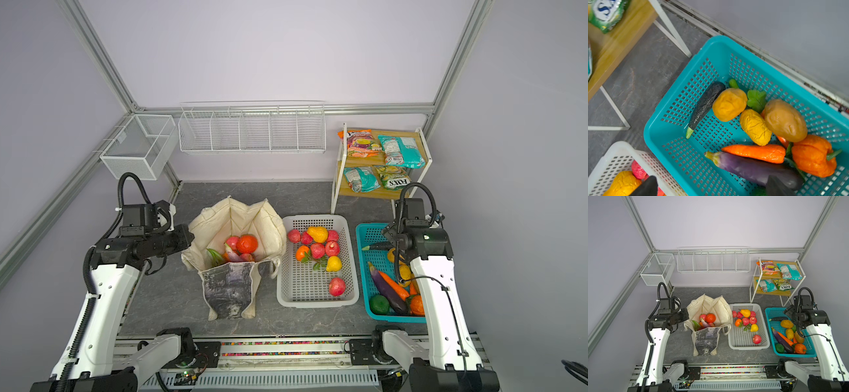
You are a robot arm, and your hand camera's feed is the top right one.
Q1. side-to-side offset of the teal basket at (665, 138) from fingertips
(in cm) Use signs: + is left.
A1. +10

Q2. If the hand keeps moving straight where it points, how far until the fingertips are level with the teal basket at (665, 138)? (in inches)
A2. 7

